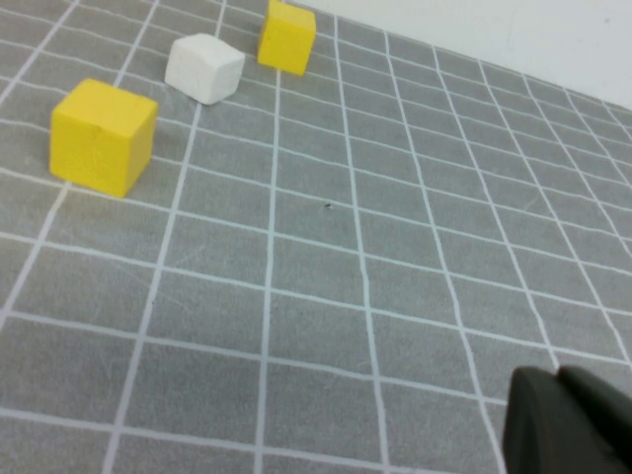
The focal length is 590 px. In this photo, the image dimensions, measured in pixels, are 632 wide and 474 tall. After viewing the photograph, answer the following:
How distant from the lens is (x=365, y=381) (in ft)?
0.77

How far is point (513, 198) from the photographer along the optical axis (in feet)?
1.22

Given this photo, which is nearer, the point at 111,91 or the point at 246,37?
the point at 111,91

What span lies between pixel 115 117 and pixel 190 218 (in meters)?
0.05

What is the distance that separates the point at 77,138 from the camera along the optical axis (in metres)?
0.24

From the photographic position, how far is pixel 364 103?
39.7 centimetres

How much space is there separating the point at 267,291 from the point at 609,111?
0.42 meters

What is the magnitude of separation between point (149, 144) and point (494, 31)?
34.5 centimetres

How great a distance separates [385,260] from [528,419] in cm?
19.1

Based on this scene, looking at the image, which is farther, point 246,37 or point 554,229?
point 246,37

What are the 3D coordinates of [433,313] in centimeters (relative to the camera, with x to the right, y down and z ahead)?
(5.8, 3.2, 27.6)

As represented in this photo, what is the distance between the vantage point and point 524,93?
49.4 cm

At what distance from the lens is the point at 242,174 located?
11.87 inches

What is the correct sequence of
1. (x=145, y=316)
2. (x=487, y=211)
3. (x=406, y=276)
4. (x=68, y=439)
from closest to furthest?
1. (x=68, y=439)
2. (x=145, y=316)
3. (x=406, y=276)
4. (x=487, y=211)

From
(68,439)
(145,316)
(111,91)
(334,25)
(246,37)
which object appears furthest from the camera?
(334,25)

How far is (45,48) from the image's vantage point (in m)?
0.32

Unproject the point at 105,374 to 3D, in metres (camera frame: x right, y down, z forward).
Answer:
(-0.068, 0.044, 0.201)

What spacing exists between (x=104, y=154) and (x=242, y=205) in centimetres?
6.8

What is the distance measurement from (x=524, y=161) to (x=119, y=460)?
0.33m

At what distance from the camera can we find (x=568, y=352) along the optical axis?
28.9cm

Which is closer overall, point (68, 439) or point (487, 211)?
point (68, 439)

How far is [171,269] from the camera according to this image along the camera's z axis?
0.24m

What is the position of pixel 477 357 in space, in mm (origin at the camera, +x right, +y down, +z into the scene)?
(75, 50, 265)
